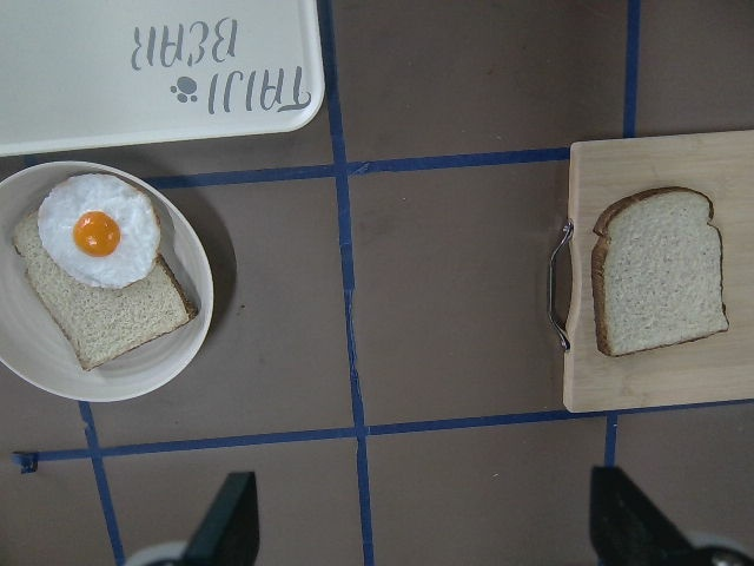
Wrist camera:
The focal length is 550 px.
The tray at <710, 368> would vanish from the frame earliest under a pan in which direction, left or right?
A. left B. right
Answer:
A.
For the longest reach from an image edge to the plate at <35, 348>, should the arm enter from the left or right edge?
A. right B. left
Answer:
A.
